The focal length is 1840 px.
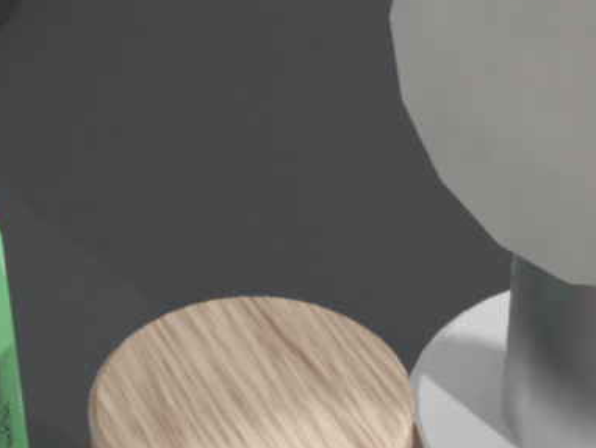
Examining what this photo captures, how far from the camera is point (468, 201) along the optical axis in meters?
0.482

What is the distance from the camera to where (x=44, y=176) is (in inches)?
28.13

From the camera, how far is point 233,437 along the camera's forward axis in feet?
1.342

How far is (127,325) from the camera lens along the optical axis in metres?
0.642
